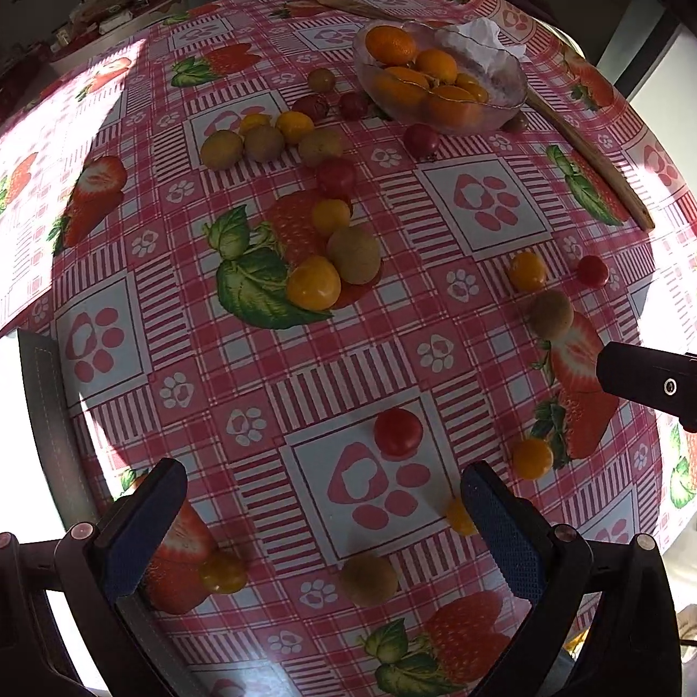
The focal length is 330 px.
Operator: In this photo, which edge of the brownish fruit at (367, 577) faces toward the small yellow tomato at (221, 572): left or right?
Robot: left
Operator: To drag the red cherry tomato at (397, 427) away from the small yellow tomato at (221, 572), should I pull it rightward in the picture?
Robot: yes
